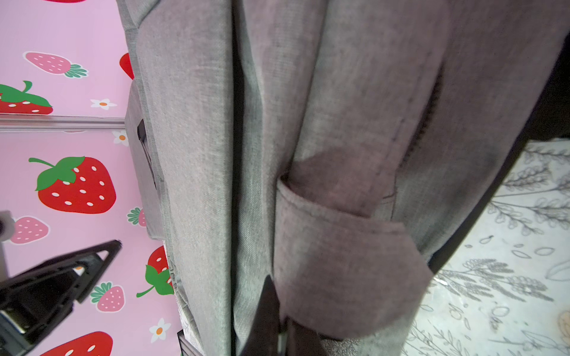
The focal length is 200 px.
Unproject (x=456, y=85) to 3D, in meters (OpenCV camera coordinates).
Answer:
(0.078, -0.037, 0.088)

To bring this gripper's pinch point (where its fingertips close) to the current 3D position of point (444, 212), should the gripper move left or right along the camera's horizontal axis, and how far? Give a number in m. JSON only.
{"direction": "right", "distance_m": 0.087}

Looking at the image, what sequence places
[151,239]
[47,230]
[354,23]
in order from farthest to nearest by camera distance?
[151,239]
[47,230]
[354,23]

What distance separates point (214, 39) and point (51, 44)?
0.589 metres

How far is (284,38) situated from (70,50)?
0.633 m

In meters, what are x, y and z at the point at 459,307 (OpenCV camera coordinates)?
(0.119, 0.083, 0.133)

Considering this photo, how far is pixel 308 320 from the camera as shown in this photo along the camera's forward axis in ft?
0.213

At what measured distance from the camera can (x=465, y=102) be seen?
0.089 metres

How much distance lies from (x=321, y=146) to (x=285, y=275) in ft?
0.141

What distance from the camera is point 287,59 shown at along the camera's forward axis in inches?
2.48

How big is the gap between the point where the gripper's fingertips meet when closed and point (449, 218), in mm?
96

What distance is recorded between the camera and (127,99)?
639 mm

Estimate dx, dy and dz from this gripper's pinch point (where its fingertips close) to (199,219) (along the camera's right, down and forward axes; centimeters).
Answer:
(-6.0, -2.0, 4.9)

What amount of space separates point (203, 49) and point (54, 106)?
789mm

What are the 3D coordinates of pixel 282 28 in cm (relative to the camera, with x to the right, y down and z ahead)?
(0.0, -4.2, 6.2)

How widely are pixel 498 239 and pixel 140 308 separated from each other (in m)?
0.887

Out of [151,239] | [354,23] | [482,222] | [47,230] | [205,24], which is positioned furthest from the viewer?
[151,239]

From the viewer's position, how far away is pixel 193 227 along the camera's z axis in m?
0.159

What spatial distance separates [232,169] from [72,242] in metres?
0.791

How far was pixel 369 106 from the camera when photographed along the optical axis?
0.197 ft

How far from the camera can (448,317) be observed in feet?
0.454

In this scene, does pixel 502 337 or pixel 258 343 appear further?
pixel 502 337

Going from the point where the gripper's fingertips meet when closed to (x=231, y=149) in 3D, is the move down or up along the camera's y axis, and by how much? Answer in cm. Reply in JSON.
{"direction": "up", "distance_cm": 6.3}

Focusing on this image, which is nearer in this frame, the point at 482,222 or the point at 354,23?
the point at 354,23

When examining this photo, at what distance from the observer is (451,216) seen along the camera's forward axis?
10.7cm

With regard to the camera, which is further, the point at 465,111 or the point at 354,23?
the point at 465,111

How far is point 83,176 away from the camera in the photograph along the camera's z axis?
64.3cm
